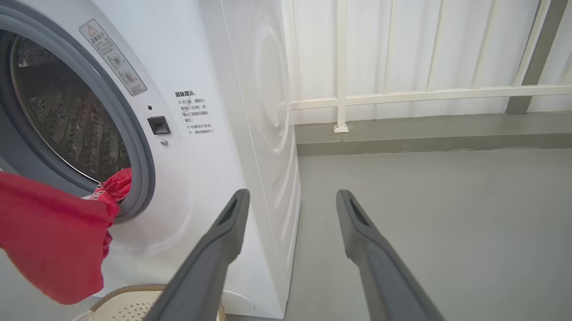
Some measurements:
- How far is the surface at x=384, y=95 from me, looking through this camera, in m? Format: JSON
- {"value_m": 1.100}
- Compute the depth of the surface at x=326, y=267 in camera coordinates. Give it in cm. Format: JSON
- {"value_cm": 61.0}
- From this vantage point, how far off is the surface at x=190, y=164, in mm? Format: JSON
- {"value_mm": 273}
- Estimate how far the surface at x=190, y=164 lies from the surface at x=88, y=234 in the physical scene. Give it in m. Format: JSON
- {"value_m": 0.180}
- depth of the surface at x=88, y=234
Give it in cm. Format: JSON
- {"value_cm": 29.3}
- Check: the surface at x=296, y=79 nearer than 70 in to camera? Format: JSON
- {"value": true}
